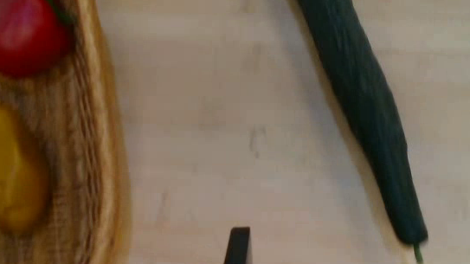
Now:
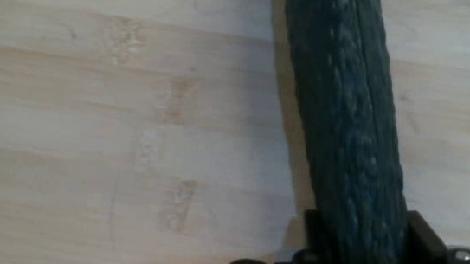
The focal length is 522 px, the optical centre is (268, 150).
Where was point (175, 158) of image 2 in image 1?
[247, 32]
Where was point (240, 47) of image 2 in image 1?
out of view
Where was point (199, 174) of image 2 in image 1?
[262, 38]
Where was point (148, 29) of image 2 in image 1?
out of view
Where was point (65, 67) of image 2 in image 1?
out of view
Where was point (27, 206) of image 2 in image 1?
[169, 65]
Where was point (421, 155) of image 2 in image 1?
[389, 13]
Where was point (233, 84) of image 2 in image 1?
out of view
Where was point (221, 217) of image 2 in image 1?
[276, 59]
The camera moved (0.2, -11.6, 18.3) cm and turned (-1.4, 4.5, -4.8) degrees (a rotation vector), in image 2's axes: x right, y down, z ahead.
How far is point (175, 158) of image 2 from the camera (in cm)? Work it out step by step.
Same point in image 1: (247, 32)
Lens distortion: small
With the camera's turn undone = (247, 32) rotated by (1.4, -4.5, 4.8) degrees = (216, 15)
Shift in y = 15 - 158 = -143 px
Pixels from centre = 15 - 150 = -135 px
Depth = (focal length × move down - pixels from centre × move ahead) / shift = (522 × (-11.6) - (-135) × 18.3) / (-143) = (-6055.2 - (-2470.5)) / (-143) = -3584.7 / (-143) = 25.1 cm
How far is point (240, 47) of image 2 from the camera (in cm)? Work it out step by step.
Same point in image 1: out of view, so can't triangulate
Depth by eye ≈ 26.5 cm
